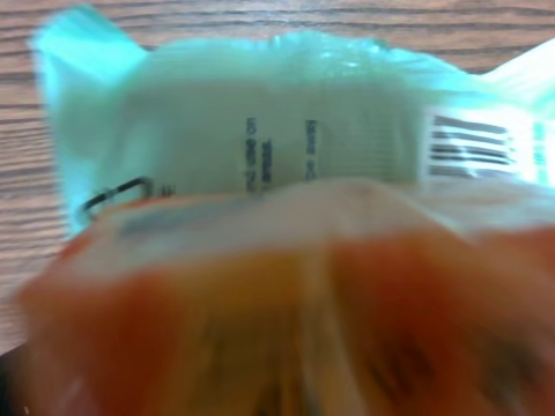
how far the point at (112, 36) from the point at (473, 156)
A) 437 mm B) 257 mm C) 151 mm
C) 151 mm
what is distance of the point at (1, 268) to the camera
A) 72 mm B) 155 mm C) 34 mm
B) 155 mm
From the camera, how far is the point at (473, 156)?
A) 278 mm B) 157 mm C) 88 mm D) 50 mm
B) 157 mm
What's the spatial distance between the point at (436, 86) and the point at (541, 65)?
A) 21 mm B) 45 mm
B) 45 mm
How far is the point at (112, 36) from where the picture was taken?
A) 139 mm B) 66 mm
A) 139 mm
